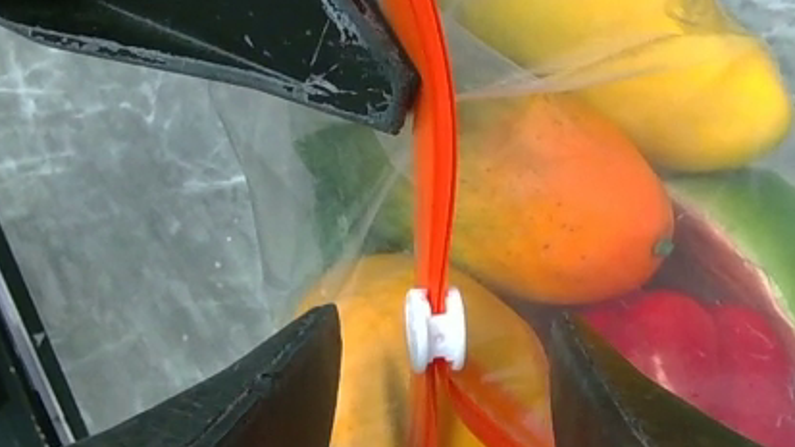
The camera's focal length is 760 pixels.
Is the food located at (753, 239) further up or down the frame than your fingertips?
Up.
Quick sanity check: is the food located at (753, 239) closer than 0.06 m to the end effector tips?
No.
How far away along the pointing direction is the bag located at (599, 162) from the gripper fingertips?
0.053 m.
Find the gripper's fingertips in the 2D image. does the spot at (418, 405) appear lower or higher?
Lower.
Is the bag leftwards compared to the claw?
No.
